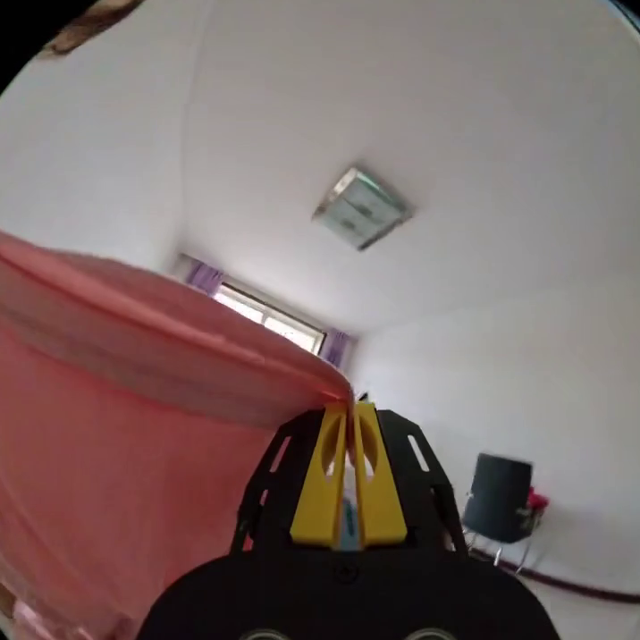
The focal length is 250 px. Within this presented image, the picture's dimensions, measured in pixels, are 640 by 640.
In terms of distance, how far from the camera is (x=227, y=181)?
3871mm

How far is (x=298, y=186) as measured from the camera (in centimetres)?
363.6

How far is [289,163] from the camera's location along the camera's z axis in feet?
10.78

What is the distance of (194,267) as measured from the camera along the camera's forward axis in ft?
21.23

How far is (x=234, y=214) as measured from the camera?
457.9 cm

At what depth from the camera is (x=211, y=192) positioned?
4.18m
